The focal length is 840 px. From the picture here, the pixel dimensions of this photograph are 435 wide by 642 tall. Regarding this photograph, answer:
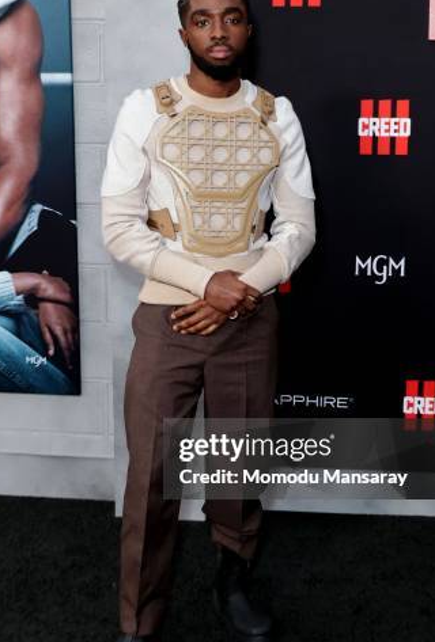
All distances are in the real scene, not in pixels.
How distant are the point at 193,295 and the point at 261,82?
3.38ft

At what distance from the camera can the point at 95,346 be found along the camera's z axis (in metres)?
2.92

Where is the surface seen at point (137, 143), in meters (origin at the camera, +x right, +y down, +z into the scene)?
(-0.18, -0.40, 1.91)

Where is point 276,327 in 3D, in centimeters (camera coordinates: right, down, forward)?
(15, 2, 210)

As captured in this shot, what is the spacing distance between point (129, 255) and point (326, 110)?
3.42 ft

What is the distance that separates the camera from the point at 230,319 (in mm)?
1980

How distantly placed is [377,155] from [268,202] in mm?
738

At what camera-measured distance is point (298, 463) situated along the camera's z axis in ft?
9.58

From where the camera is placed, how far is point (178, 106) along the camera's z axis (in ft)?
6.39

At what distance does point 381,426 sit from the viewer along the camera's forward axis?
2.84m

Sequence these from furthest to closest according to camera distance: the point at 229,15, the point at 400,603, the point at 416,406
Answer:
the point at 416,406
the point at 400,603
the point at 229,15

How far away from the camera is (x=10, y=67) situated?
2731 millimetres

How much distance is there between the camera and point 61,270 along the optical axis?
2857 millimetres

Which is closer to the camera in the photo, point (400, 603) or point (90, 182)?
point (400, 603)

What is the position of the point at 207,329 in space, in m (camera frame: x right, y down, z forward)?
(-0.02, 0.02, 1.94)

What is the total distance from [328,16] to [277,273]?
1.06 metres

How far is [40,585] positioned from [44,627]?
225 millimetres

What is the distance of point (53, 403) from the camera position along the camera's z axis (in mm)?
2975

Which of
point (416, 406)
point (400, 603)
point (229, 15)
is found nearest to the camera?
point (229, 15)

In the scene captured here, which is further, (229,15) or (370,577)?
(370,577)

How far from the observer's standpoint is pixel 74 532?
277cm

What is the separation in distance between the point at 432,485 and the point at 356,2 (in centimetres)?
160
